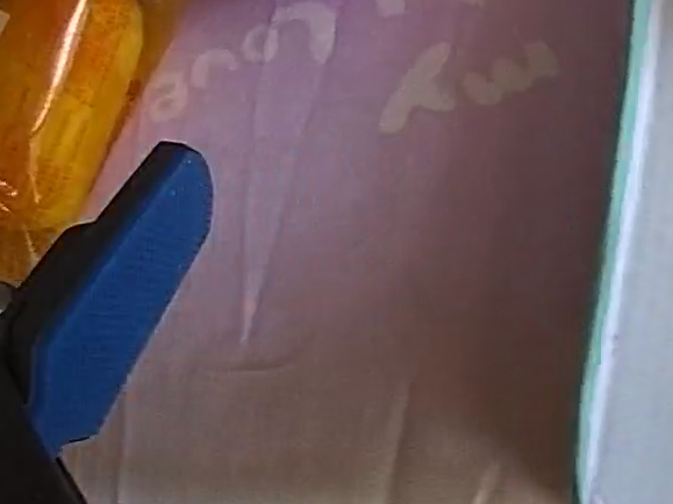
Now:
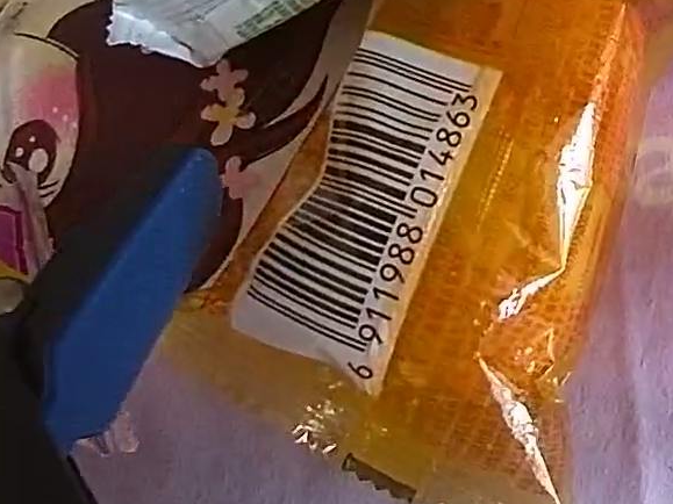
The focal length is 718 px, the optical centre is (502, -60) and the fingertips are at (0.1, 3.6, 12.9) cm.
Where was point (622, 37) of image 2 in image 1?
out of view
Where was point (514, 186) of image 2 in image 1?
[8, 86]
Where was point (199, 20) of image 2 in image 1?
out of view
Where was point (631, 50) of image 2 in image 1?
[121, 8]
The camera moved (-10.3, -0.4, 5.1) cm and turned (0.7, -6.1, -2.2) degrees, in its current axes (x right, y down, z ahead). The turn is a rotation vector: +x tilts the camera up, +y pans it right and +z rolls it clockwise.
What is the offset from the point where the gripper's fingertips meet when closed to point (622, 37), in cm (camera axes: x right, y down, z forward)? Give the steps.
In image 1: out of view, so can't triangulate
Depth ≈ 11.2 cm
Right of the camera = (x - centre x) * depth / focal length = (622 - 502) * 11.2 / 718 = 1.9 cm
Down from the camera = (y - centre y) * depth / focal length = (37 - (-60)) * 11.2 / 718 = 1.5 cm
Offset = (right, down, depth) - fingertips = (1.9, 1.5, 11.2) - (0.1, 3.6, 12.9) = (1.8, -2.1, -1.7) cm
Is that point where the fingertips would close? no
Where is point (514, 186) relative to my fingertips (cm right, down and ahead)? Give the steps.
In image 1: (8, 86)
Lens distortion: too large to triangulate
Depth ≈ 9.5 cm
Right of the camera ≈ 0.2 cm
Down from the camera ≈ 3.4 cm
Offset = (right, down, depth) - fingertips = (0.2, 3.4, 9.5) - (0.1, 3.6, 12.9) = (0.1, -0.2, -3.4) cm
Is that point where the fingertips would close? maybe
